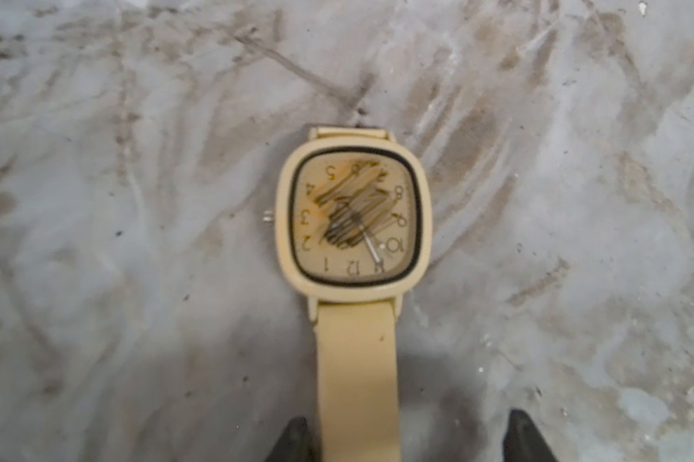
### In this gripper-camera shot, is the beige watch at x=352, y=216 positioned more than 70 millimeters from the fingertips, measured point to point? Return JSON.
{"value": false}

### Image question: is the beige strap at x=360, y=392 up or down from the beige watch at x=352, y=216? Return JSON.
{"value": "down"}

